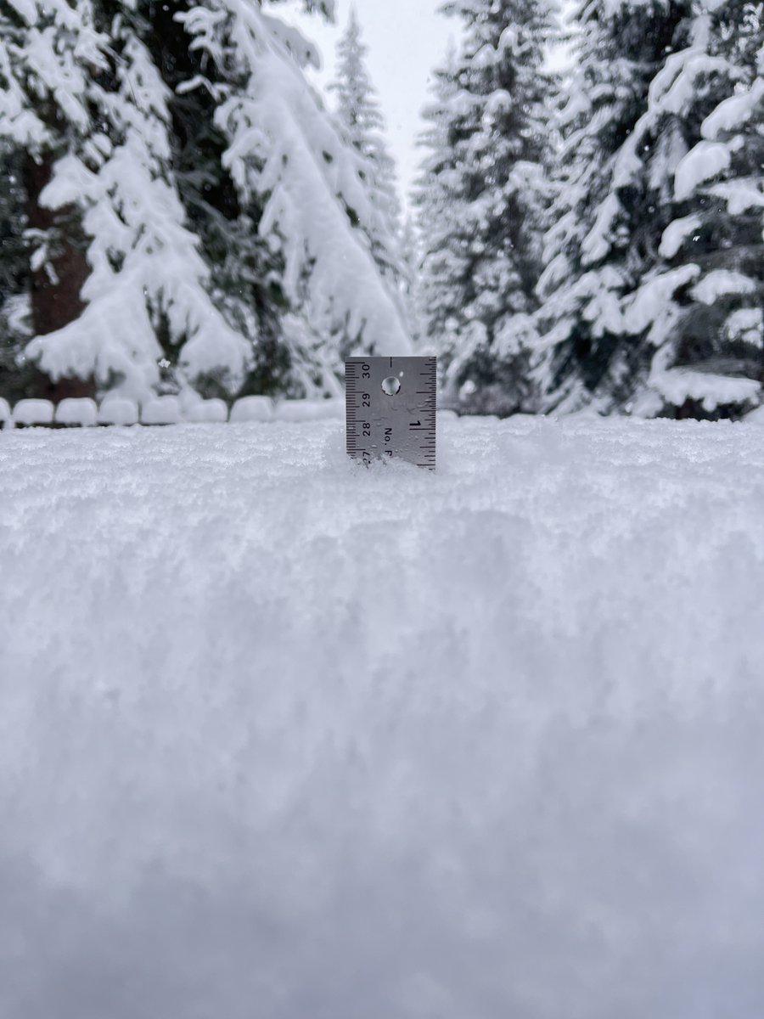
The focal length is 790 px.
**Question:** Determine the physical width of the metal ruler at (391,408). (Unit: cm)
**Answer:** ~3.1cm

**Question:** Say the depth of the metal ruler at (391,408). (Unit: cm)
**Answer:** ~27.2cm

